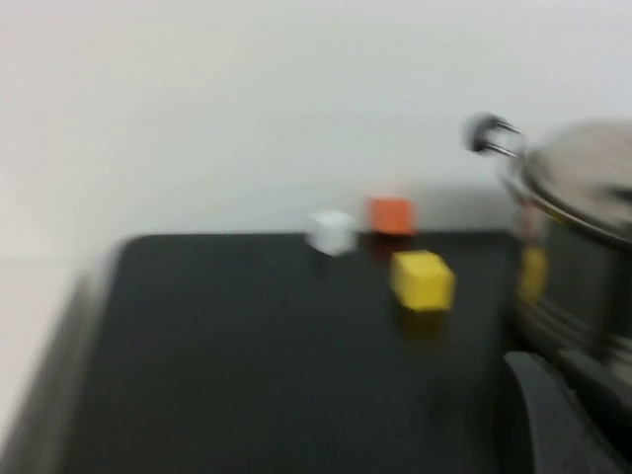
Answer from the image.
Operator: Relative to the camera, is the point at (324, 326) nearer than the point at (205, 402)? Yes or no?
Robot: no
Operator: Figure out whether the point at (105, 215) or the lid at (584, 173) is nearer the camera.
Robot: lid at (584, 173)
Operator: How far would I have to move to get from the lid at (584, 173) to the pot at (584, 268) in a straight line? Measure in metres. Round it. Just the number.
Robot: 0.07
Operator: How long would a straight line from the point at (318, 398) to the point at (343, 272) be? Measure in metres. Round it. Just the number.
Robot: 0.19
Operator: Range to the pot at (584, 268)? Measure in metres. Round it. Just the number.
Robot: 0.43
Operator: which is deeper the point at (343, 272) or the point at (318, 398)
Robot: point at (343, 272)
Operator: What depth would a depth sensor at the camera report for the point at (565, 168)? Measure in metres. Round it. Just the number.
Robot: 0.44
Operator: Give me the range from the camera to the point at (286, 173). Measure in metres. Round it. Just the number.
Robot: 0.65
